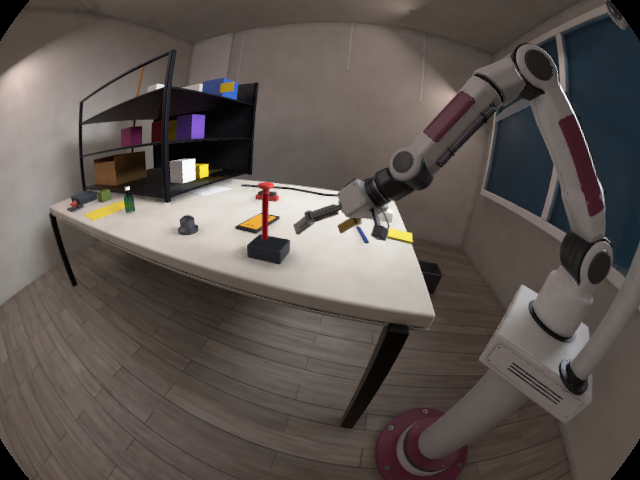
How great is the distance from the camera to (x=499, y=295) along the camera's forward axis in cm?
179.5

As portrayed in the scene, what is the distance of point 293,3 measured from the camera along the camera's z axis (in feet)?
5.450

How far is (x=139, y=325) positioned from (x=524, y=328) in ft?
6.248

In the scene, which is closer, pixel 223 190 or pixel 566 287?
pixel 566 287

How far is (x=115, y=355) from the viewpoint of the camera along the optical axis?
0.864m

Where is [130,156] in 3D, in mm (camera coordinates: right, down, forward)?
(-1676, -739, 1419)

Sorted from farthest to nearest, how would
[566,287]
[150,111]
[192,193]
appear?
[150,111], [192,193], [566,287]

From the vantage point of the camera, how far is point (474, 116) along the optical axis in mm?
280

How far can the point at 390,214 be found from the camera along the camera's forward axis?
1.113 m

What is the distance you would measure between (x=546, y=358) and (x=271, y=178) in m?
3.414

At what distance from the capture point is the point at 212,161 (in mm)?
2075

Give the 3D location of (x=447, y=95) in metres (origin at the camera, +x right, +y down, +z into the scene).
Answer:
(1.686, -1.911, 2.247)

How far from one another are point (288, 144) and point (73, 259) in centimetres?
326.6

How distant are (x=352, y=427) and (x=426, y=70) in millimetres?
3621

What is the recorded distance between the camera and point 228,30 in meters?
2.247

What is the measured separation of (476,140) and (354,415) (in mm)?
3321

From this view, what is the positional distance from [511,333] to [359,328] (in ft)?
4.097

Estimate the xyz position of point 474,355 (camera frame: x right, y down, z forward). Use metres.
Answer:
(1.097, 0.820, 1.205)

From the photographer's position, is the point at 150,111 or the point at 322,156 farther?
the point at 322,156

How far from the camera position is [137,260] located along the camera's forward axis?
5.939 ft

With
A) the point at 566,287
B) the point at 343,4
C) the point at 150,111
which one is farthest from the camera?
the point at 343,4

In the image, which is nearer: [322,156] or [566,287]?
[566,287]

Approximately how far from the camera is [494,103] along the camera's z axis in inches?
9.92
